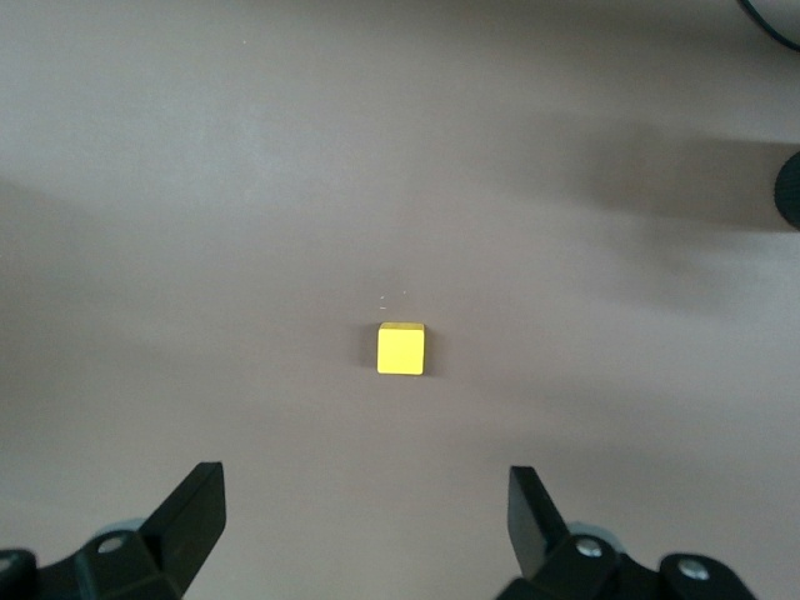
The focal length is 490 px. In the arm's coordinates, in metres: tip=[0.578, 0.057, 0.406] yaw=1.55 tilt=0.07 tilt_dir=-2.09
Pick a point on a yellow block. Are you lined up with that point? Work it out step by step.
Yellow block: at (401, 340)
Going straight down, the gripper lands at: (411, 327)
Offset right in the picture ~ -0.010 m
Offset up in the picture ~ -0.012 m
Picture right, in the arm's axes = (cos(yaw), sin(yaw)) = (cos(1.55), sin(1.55)) = (0.021, 1.000)
Picture up, in the arm's axes = (-sin(yaw), cos(yaw)) = (-1.000, 0.021)
Move = offset right * picture right + offset up * picture up = -0.010 * (0.021, 1.000) + (-0.012) * (-1.000, 0.021) = (0.012, -0.010) m
Target = tip + move = (0.578, 0.057) + (0.012, -0.010) = (0.590, 0.047) m
Length of the move = sqrt(0.012**2 + (-0.010)**2) = 0.016 m
Lined up (within 0.02 m)? 0.016 < 0.02, so yes
